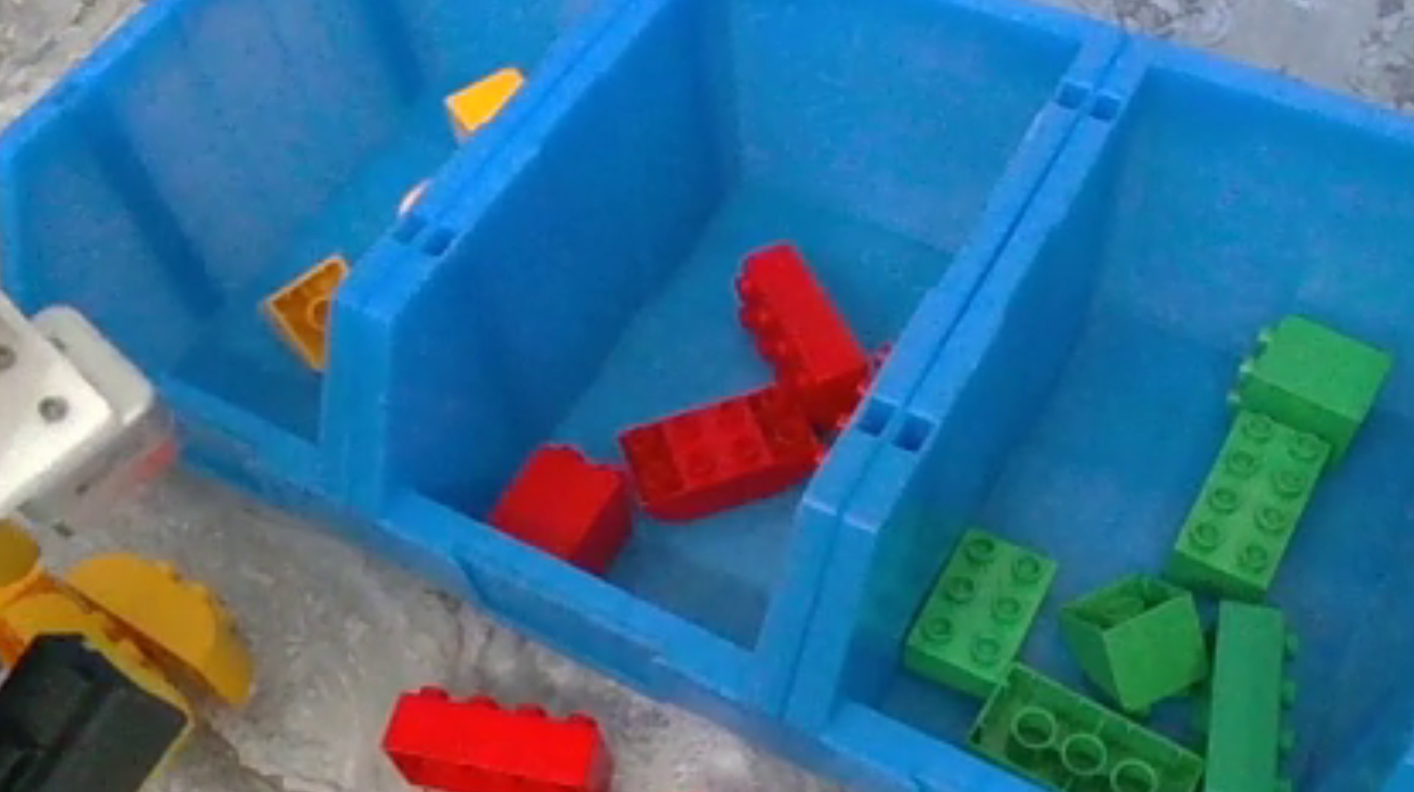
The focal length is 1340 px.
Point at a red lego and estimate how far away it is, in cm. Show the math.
Pixel: (568, 506)
Endpoints: (517, 477), (630, 534)
Size in pixels = sqrt((630 - 517)^2 + (534 - 477)^2) = 127 px
True size ≈ 4.3 cm
Depth = focal length * true size / size in pixels = 1340 * 4.3 / 127 = 45.4 cm
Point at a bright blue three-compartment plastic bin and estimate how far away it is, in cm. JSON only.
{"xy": [1070, 209], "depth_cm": 38.4}
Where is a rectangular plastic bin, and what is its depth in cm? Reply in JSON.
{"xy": [1244, 199], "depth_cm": 43.0}
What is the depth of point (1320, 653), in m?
0.423
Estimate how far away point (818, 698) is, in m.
0.358
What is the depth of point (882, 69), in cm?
45.9
